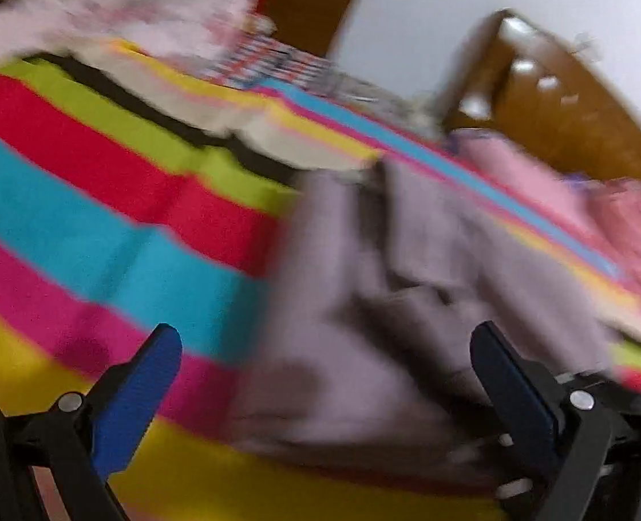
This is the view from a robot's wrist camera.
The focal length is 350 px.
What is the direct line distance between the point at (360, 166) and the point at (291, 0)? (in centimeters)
129.0
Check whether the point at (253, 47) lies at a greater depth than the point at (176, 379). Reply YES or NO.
YES.
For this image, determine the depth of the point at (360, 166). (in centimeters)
38.5
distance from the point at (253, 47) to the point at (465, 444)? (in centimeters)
135.5
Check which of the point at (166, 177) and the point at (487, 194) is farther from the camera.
point at (487, 194)
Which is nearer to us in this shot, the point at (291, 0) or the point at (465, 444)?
point at (465, 444)
